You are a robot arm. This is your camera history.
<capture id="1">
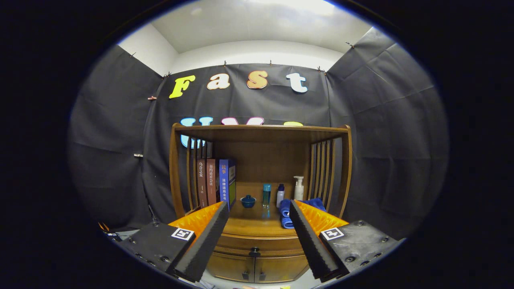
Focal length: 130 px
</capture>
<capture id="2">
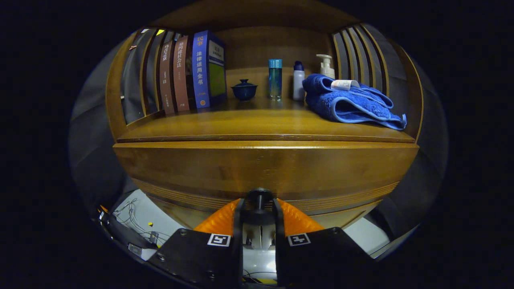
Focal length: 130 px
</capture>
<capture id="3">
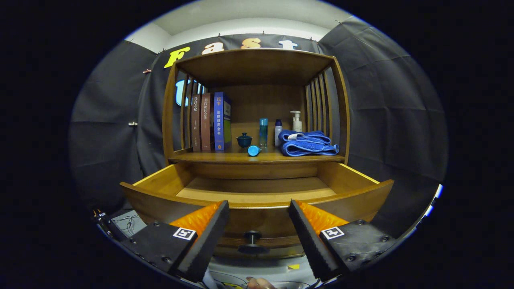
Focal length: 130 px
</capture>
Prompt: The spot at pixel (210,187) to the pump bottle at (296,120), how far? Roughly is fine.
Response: 48cm

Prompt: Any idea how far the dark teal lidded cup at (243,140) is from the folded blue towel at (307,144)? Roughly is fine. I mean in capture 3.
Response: 28cm

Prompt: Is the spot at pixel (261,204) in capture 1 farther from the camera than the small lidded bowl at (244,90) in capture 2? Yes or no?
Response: Yes

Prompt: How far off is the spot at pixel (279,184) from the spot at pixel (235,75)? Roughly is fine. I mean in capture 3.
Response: 55cm

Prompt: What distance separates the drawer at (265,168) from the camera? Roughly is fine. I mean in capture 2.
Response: 11cm

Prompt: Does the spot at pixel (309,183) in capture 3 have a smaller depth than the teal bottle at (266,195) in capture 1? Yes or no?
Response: Yes

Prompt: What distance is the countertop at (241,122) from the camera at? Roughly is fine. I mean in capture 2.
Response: 15cm

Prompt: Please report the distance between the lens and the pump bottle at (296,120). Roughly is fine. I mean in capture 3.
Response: 58cm

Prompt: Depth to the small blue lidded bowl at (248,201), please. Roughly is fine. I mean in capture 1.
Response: 57cm

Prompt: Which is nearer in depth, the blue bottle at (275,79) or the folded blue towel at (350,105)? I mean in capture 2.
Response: The folded blue towel

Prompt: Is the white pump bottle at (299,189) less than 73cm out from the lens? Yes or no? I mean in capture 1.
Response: Yes

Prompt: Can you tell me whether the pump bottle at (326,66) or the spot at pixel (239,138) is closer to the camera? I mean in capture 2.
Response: The spot at pixel (239,138)

